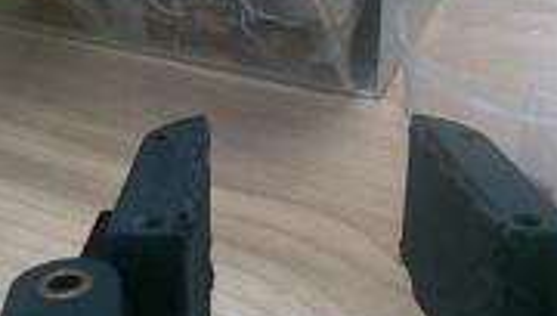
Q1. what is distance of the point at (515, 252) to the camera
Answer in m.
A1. 0.073m.

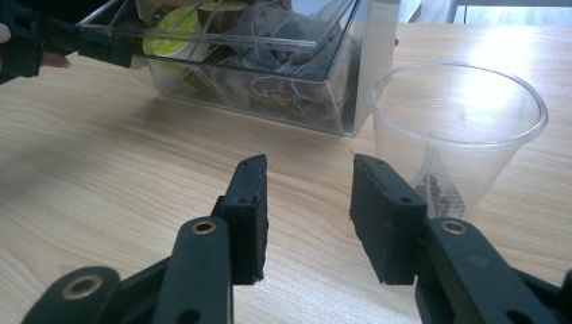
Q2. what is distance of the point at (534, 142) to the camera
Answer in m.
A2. 0.232m.

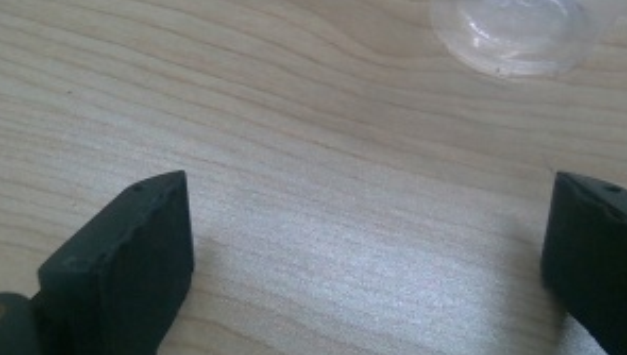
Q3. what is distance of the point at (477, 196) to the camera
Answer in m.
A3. 0.111m.

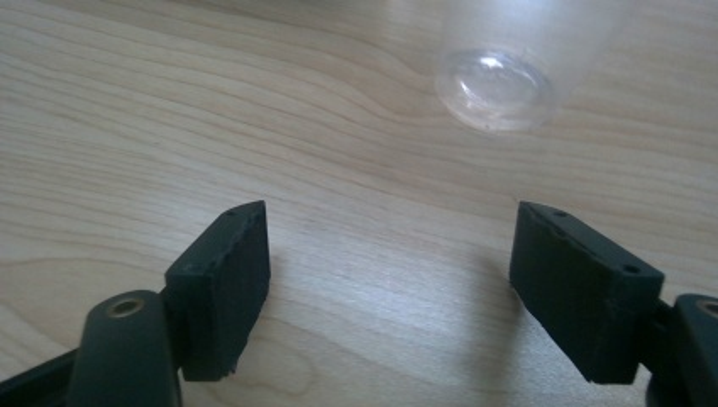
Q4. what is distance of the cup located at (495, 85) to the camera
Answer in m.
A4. 0.139m.

